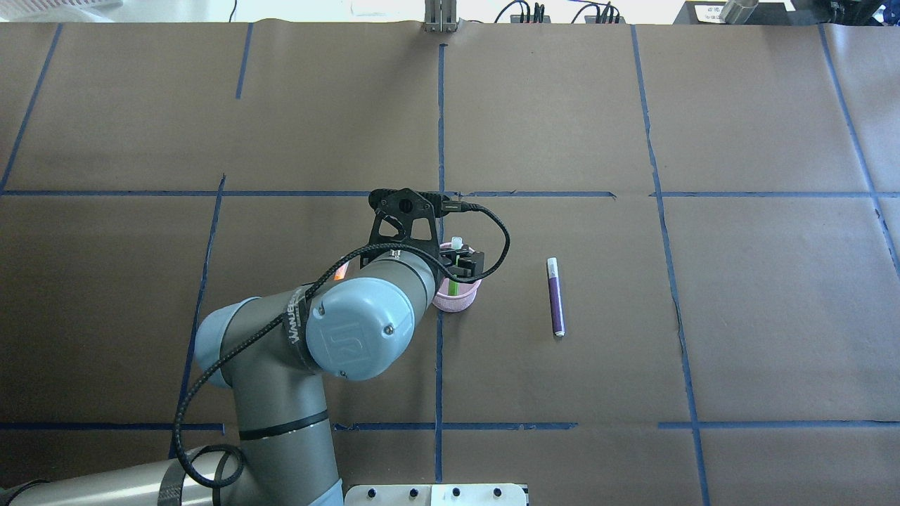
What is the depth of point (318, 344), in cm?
37.9
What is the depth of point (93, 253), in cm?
85.1
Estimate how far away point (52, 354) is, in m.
0.789
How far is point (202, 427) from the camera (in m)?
0.753
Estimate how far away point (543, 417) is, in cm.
76.3
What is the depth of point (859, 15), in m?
1.147
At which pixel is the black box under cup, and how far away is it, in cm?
(767, 13), 110.5 cm
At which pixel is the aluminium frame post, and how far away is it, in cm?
(440, 16), 99.2 cm
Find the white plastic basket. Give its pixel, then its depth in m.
(15, 10), 1.142 m
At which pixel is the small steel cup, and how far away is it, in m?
(735, 12), 1.075 m
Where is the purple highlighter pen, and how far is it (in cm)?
(553, 263), 85.2 cm
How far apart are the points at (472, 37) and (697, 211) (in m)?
0.564
